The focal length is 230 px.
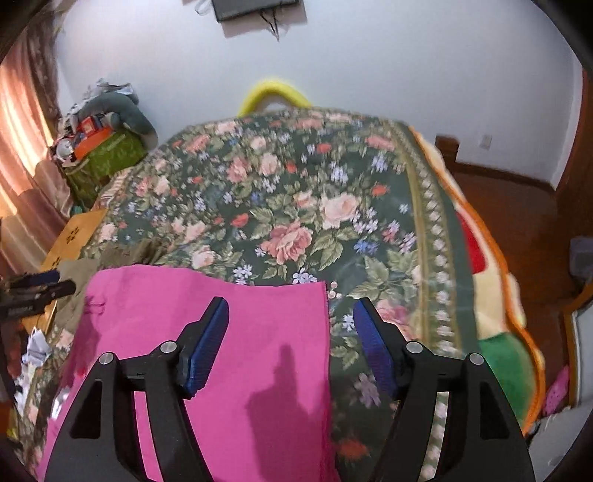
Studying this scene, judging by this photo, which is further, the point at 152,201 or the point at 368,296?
the point at 152,201

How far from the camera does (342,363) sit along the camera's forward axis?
0.576 feet

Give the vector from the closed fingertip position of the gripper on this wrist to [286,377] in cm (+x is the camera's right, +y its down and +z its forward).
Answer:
(-0.4, 7.7, 4.5)

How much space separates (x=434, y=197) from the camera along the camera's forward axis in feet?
0.767

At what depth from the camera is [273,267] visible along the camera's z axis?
0.877 ft

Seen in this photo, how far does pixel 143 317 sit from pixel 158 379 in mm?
183

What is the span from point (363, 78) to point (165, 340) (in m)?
1.230

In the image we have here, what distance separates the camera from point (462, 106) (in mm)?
795

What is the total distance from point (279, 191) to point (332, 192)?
0.291 feet

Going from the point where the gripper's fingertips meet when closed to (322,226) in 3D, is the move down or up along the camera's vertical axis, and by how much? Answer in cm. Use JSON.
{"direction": "up", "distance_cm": 6.1}

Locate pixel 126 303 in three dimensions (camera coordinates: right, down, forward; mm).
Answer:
(-184, 65, 205)

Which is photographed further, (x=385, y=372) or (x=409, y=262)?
(x=409, y=262)

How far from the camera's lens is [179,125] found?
1206 mm

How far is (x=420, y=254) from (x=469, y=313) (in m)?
0.080

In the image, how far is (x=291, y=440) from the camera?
0.422 ft

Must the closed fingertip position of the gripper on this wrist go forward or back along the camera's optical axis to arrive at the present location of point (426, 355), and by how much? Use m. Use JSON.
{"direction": "back", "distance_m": 0.064}

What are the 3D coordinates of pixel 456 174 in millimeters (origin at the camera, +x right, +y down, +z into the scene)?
(1050, -458, 1114)

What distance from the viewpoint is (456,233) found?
7.96 inches

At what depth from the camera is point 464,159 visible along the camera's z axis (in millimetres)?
1044

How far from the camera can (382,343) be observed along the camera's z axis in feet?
0.252

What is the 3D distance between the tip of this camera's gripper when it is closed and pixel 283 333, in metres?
0.089

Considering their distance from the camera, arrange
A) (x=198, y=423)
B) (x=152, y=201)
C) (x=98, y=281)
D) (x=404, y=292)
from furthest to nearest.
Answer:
1. (x=152, y=201)
2. (x=98, y=281)
3. (x=404, y=292)
4. (x=198, y=423)

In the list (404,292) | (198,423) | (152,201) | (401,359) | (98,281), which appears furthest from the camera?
(152,201)

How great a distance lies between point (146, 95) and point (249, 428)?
66.02 inches

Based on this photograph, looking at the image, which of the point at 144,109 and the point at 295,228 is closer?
the point at 295,228

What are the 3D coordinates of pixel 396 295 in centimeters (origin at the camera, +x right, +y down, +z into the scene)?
(10.1, 4.6, 19.7)

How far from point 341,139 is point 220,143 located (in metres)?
0.268
